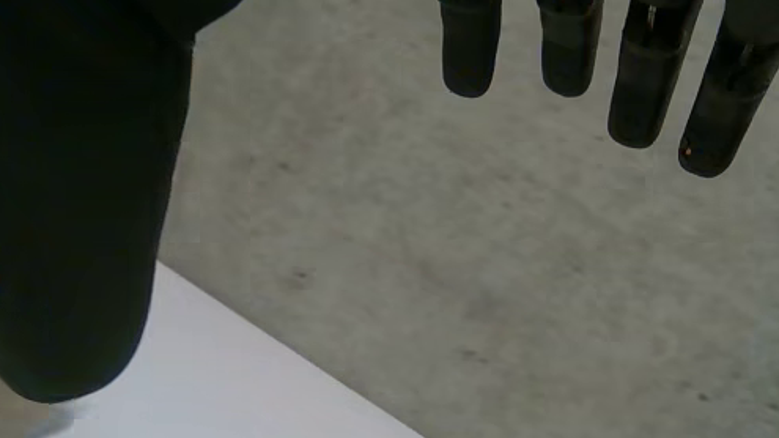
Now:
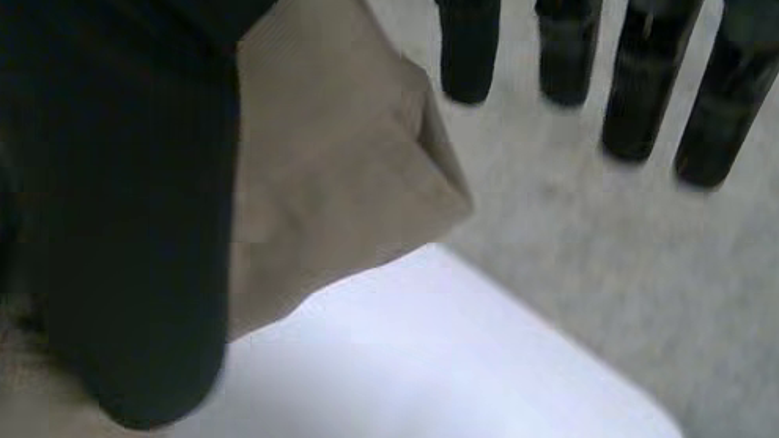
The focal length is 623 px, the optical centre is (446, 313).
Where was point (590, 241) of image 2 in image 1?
[505, 396]
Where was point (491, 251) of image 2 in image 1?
[419, 407]
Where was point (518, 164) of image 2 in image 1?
[439, 332]
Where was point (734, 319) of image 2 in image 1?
out of view
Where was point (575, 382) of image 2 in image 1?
out of view
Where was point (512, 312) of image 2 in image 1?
out of view
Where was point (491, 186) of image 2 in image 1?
[416, 351]
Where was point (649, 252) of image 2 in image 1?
[556, 404]
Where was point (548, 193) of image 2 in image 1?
[466, 355]
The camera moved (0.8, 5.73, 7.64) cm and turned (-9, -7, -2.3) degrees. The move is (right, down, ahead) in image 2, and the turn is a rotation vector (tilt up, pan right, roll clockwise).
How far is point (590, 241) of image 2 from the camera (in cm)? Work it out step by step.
Same point in image 1: (505, 396)
Lens distortion: small
With the camera's turn undone = (505, 396) rotated by (9, 7, 2.3) degrees = (581, 302)
Parallax in y = 302 - 241 = 61 px
Pixels from centre = 302 - 313 = -11 px
Depth = (focal length × move down - pixels from centre × move ahead) / parallax = (623 × 5.73 - (-11) × 7.64) / 61 = (3569.79 - (-84.04)) / 61 = 3653.83 / 61 = 59.9 cm
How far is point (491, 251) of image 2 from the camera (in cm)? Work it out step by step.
Same point in image 1: (419, 407)
Lens distortion: small
With the camera's turn undone = (419, 407) rotated by (9, 7, 2.3) degrees = (493, 309)
Parallax in y = 309 - 251 = 58 px
Pixels from centre = 309 - 313 = -4 px
Depth = (focal length × move down - pixels from centre × move ahead) / parallax = (623 × 5.73 - (-4) × 7.64) / 58 = (3569.79 - (-30.56)) / 58 = 3600.35 / 58 = 62.1 cm
